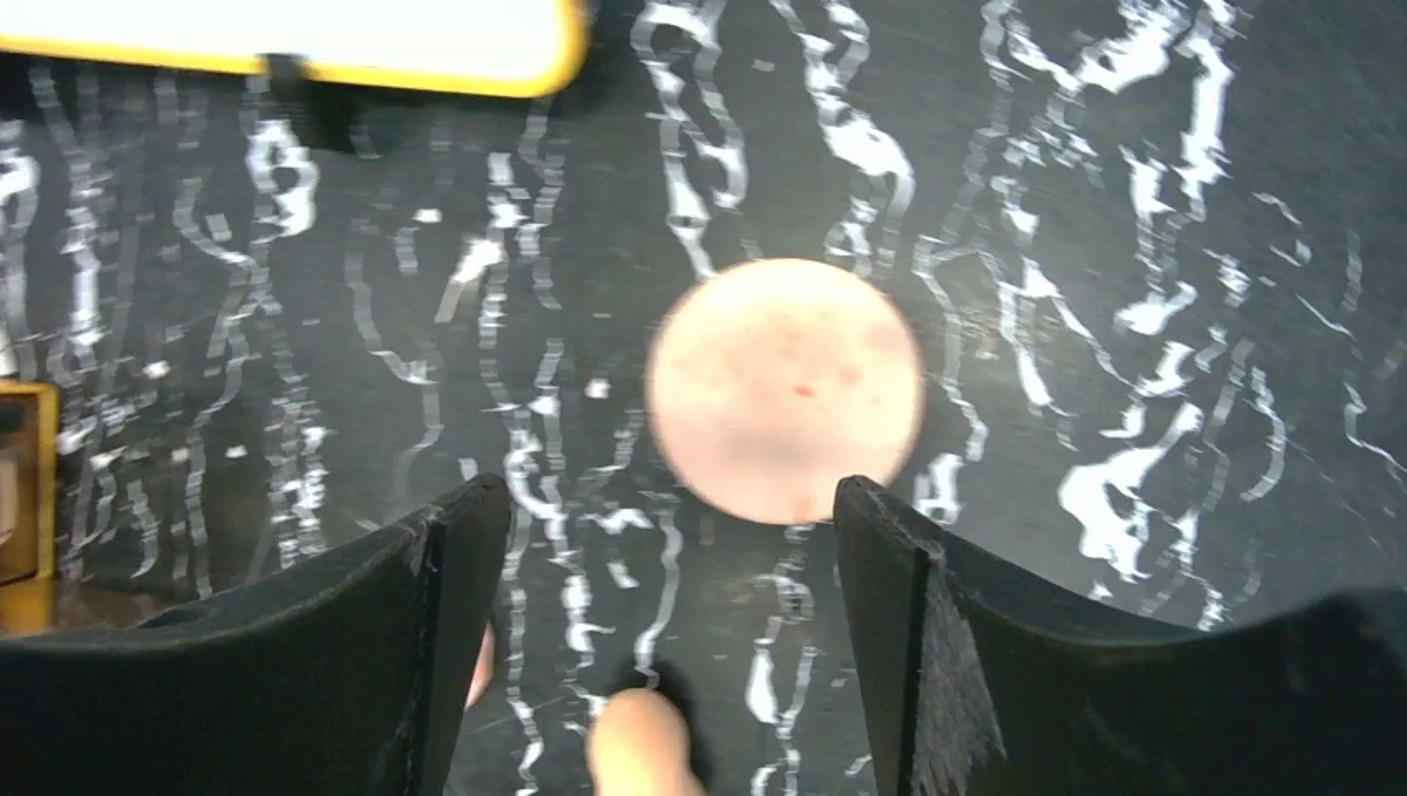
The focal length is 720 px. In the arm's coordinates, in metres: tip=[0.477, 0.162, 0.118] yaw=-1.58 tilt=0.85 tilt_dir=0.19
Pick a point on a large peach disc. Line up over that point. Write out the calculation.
Large peach disc: pixel (783, 390)
Going straight down, the gripper lands at: (735, 447)
Error right in the picture ~ 0.016 m
Error up in the picture ~ 0.019 m
Picture right, in the arm's axes = (cos(yaw), sin(yaw)) = (cos(-1.58), sin(-1.58)) = (-0.009, -1.000)
Picture up, in the arm's axes = (-sin(yaw), cos(yaw)) = (1.000, -0.009)
Move = error right * picture right + error up * picture up = 0.016 * (-0.009, -1.000) + 0.019 * (1.000, -0.009) = (0.019, -0.016) m
Goal = tip + move = (0.477, 0.162) + (0.019, -0.016) = (0.496, 0.146) m
Length of the move = sqrt(0.019**2 + (-0.016)**2) = 0.025 m
Lined up already (within 0.02 m)? 0.025 >= 0.02, so no
